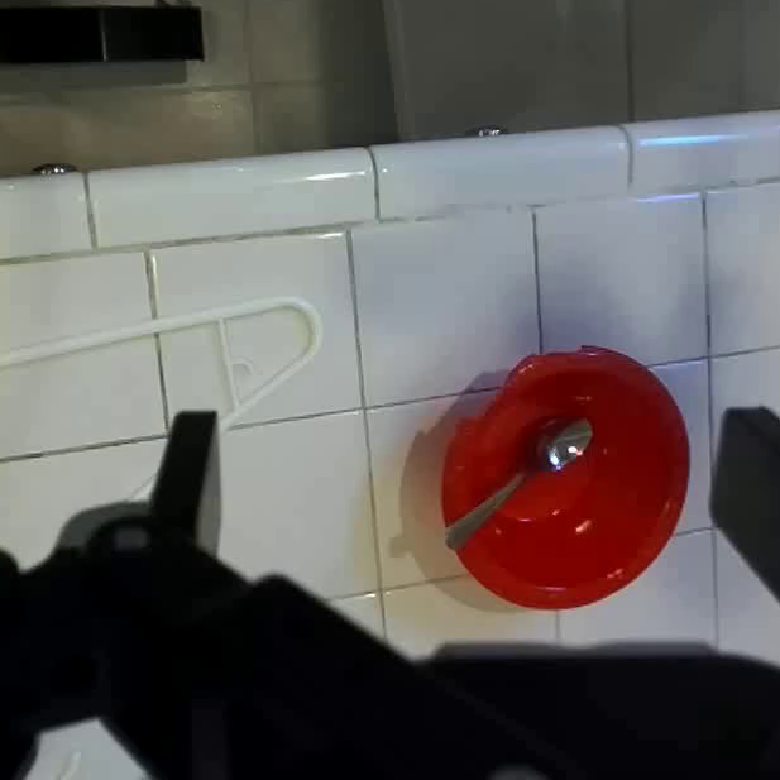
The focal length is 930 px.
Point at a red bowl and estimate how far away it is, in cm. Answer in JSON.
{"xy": [621, 515], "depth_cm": 54.2}
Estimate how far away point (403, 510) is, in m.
0.536
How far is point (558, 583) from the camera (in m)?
0.526
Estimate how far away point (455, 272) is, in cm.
52.1
